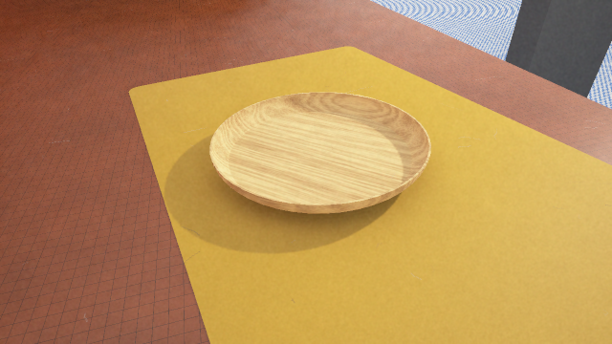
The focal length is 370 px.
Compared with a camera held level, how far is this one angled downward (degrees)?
35 degrees
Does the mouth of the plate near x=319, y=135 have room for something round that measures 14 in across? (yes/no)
No
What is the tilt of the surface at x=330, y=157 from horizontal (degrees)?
0 degrees
